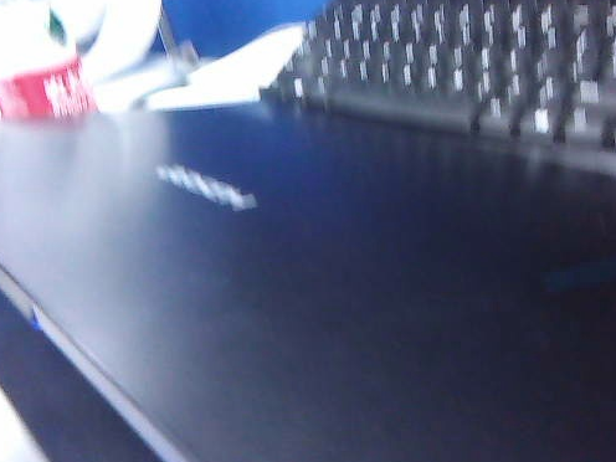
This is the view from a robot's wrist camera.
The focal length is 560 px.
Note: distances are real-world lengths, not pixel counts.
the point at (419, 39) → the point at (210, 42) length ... 18.0 inches
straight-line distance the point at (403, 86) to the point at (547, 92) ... 3.7 inches
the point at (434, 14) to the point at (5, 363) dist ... 13.5 inches
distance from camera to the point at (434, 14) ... 15.8 inches
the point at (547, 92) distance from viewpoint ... 12.5 inches
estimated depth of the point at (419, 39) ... 15.5 inches
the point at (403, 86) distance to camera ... 14.8 inches
